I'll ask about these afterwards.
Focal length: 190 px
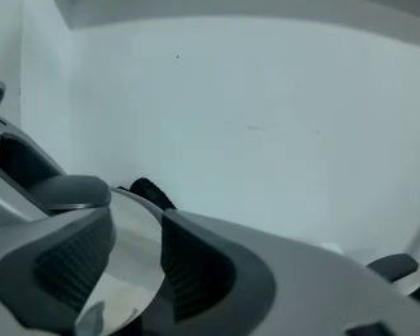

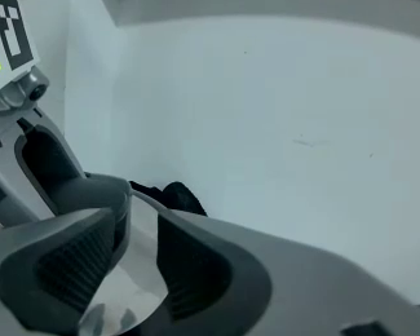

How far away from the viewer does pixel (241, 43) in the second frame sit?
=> approximately 16.8 inches
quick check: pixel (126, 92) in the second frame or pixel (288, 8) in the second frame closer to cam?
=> pixel (288, 8) in the second frame
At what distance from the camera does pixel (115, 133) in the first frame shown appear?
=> approximately 20.6 inches
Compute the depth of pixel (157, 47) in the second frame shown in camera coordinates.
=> approximately 18.5 inches
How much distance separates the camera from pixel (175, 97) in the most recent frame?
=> approximately 20.1 inches
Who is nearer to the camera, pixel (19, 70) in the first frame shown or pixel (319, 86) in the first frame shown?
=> pixel (19, 70) in the first frame shown
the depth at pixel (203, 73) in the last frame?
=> approximately 18.6 inches
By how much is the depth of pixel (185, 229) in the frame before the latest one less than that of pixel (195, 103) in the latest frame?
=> 16.1 inches
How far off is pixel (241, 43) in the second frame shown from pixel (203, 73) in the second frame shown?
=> approximately 4.7 inches
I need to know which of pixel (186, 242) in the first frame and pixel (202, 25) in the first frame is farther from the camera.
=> pixel (202, 25) in the first frame
